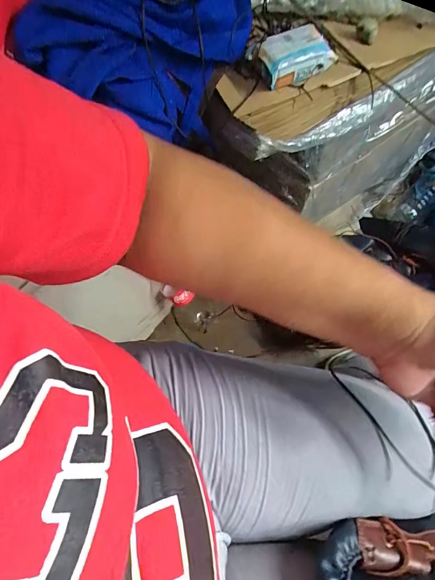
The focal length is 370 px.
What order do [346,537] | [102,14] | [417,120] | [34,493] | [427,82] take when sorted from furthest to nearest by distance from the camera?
[417,120]
[427,82]
[102,14]
[346,537]
[34,493]

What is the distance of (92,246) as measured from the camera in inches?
7.59

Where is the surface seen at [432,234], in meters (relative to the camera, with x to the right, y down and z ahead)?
(0.434, -0.113, 0.742)

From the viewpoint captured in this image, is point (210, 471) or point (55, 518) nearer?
point (55, 518)

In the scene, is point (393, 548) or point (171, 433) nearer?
point (171, 433)

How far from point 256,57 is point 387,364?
0.357 m

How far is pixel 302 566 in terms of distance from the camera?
0.306 metres

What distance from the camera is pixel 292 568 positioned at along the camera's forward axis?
30.7 centimetres

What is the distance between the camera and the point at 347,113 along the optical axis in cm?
46.2

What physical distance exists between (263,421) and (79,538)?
0.198 m

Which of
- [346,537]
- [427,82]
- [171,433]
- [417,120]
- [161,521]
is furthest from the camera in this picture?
[417,120]

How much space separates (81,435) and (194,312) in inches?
26.46

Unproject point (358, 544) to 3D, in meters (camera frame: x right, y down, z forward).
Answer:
(0.109, 0.196, 0.284)

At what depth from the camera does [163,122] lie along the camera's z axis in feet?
1.278

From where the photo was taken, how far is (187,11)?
1.245 ft

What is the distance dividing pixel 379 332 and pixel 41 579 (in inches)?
8.09

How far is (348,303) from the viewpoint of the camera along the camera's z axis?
0.752 feet

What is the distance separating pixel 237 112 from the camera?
0.411 meters

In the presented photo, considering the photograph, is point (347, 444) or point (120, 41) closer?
point (347, 444)

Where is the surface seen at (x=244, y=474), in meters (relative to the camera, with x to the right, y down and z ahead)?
(0.021, 0.144, 0.287)

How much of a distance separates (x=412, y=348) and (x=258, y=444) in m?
0.138

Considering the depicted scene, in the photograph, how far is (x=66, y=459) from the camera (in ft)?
0.401

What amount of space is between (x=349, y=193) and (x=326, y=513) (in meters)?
0.519
